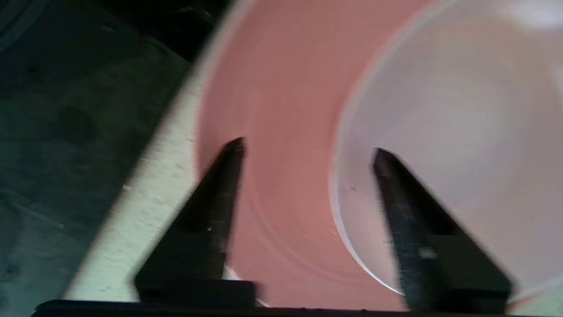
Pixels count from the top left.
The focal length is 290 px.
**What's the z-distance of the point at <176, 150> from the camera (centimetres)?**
14.0 centimetres

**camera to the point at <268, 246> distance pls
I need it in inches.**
6.2 inches

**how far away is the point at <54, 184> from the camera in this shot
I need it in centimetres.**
13.9 centimetres

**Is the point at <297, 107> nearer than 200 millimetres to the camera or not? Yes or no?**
yes

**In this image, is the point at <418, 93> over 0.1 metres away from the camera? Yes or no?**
yes

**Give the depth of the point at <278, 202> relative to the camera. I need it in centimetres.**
15.1 centimetres

